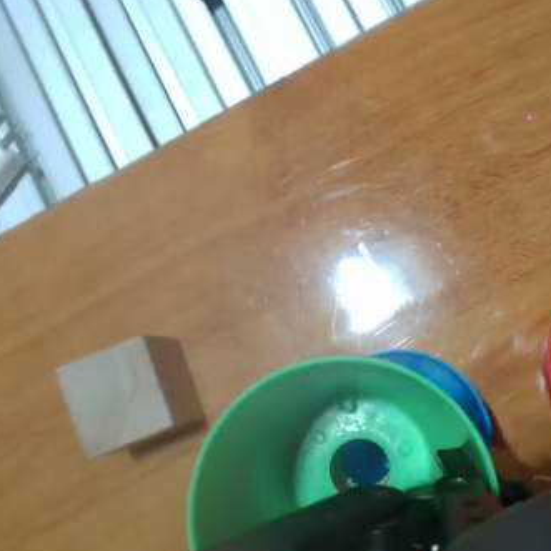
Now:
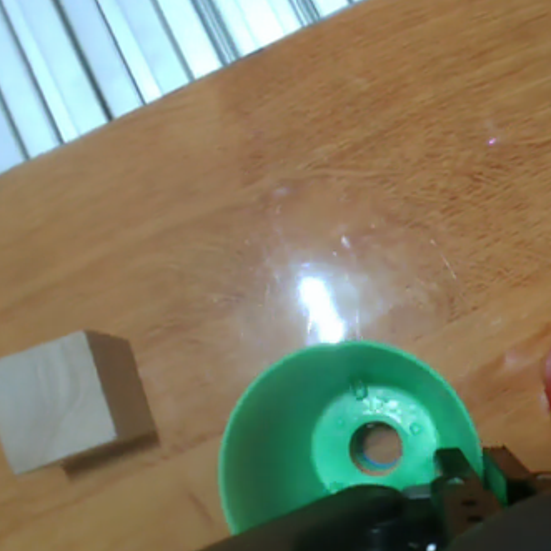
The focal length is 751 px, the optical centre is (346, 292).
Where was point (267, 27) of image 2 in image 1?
[288, 58]
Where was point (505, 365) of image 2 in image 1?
[508, 351]
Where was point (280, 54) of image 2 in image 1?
[300, 81]
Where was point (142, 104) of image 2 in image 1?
[183, 131]
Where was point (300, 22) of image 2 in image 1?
[318, 51]
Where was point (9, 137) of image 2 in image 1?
[70, 164]
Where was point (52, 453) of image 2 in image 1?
[119, 440]
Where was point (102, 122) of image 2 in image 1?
[149, 149]
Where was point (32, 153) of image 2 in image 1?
[90, 179]
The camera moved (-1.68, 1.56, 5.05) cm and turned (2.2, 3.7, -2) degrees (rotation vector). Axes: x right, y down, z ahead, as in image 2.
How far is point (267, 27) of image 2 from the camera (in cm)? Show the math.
Match in image 1: (288, 58)
Lens distortion: small
With the camera's turn undone = (288, 58) rotated by (-2.2, -3.7, 2) degrees = (248, 85)
Disparity in y = 85 - 27 = 58 px
Pixels from centre = 85 - 292 = -207 px
Depth = (focal length · move down - pixels from centre · move ahead) / disparity = (751 · 1.56 - (-207) · 5.05) / 58 = (1171.56 - (-1045.35)) / 58 = 2216.91 / 58 = 38.2 cm
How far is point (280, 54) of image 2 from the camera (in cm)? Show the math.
Match in image 1: (300, 81)
Lens distortion: small
With the camera's turn undone = (300, 81) rotated by (-2.2, -3.7, 2) degrees = (259, 108)
Disparity in y = 108 - 54 = 54 px
Pixels from centre = 108 - 292 = -184 px
Depth = (focal length · move down - pixels from centre · move ahead) / disparity = (751 · 1.56 - (-184) · 5.05) / 54 = (1171.56 - (-929.2)) / 54 = 2100.76 / 54 = 38.9 cm
